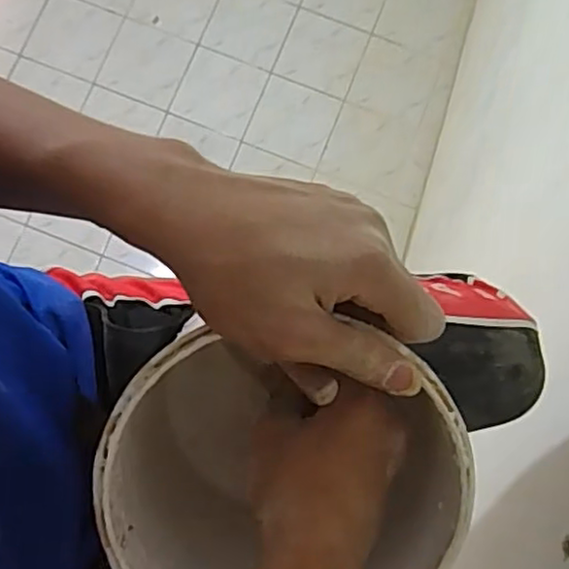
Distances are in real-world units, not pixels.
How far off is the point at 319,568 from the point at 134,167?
198mm

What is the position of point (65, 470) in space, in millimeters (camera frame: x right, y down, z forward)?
(-140, 120, 413)

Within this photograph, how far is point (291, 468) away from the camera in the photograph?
321mm

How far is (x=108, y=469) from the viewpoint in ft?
1.02

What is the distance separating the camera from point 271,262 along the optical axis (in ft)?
0.89

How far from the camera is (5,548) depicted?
0.34 m

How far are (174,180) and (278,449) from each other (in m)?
0.14

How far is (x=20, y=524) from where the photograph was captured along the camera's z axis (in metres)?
0.35

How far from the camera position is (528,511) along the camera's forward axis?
69.7 centimetres

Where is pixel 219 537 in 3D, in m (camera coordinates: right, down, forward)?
(-0.045, 0.179, 0.447)

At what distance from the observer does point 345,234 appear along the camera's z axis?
0.931ft

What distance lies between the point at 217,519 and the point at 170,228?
0.26m

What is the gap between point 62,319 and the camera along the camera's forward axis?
48.8 centimetres

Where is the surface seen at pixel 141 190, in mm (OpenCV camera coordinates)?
(-60, -38, 284)

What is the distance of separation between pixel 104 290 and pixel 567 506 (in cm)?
49.2

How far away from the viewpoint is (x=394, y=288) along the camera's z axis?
0.909 ft
